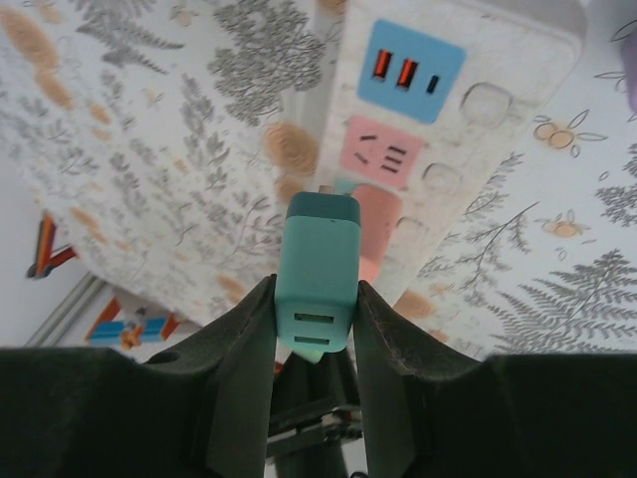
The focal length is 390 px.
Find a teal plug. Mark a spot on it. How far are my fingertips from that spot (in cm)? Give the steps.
Where the fingertips would meet: pixel (315, 287), depth: about 14.9 cm
Teal plug: pixel (317, 269), depth: about 12.7 cm
Ahead = object depth - fingertip depth = 12.7 - 14.9 = -2.2 cm
Right of the fingertips: about 0.1 cm
Down from the fingertips: about -0.9 cm
Distance = sqrt(ahead^2 + right^2 + down^2) = sqrt((-2.2)^2 + 0.1^2 + (-0.9)^2) = 2.4 cm
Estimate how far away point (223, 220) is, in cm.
35.1
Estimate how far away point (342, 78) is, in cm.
15.7
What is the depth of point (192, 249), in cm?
42.7
